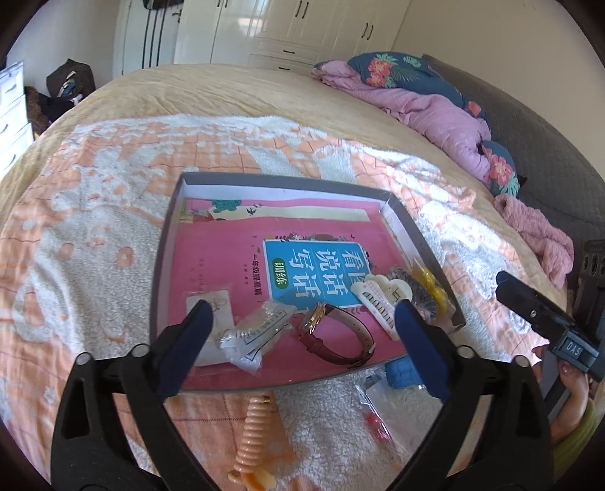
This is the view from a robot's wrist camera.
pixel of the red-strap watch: (333, 332)
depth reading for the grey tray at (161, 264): 16.7 centimeters.
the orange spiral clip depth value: 11.3 centimeters.
